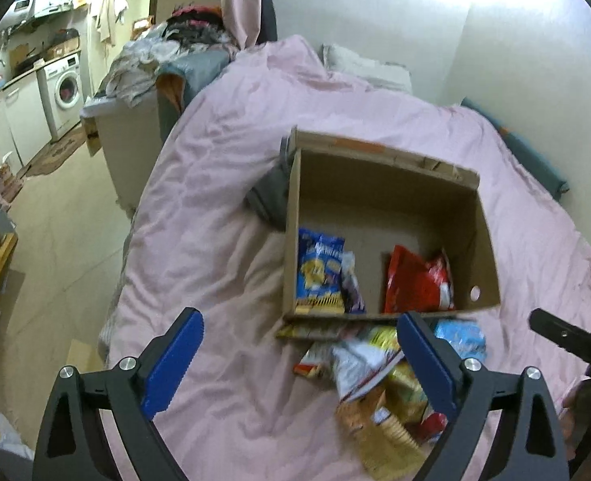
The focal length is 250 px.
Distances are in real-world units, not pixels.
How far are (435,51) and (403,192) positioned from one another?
1.768 m

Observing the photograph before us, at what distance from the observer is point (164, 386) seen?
66mm

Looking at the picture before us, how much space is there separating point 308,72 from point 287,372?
101.0 centimetres

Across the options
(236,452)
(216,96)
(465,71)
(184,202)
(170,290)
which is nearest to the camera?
(236,452)

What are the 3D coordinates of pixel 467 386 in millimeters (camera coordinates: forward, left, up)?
(54, -54, -46)

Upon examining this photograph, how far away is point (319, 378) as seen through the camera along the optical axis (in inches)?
9.35

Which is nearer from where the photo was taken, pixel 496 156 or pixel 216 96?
pixel 216 96

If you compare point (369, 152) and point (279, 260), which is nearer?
point (279, 260)

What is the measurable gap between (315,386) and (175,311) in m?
0.176

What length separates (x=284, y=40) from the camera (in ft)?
2.500

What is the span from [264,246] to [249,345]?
0.146 m

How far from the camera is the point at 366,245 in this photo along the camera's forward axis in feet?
1.147

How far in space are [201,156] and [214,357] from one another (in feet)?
1.114

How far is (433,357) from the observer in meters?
0.070

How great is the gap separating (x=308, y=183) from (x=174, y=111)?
325mm

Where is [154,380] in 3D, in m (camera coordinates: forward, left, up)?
(0.061, 0.045, -0.044)

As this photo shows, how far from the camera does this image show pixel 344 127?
2.230ft

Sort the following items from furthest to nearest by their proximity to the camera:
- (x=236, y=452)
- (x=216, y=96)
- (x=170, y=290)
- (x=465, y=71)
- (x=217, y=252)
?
(x=465, y=71), (x=216, y=96), (x=217, y=252), (x=170, y=290), (x=236, y=452)

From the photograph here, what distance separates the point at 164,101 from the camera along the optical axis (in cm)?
39.3

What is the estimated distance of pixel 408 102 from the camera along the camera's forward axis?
0.913 metres

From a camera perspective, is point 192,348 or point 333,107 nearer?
point 192,348

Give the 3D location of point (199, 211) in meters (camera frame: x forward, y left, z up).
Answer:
(0.368, 0.150, 0.046)

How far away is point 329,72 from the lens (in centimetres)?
94.2
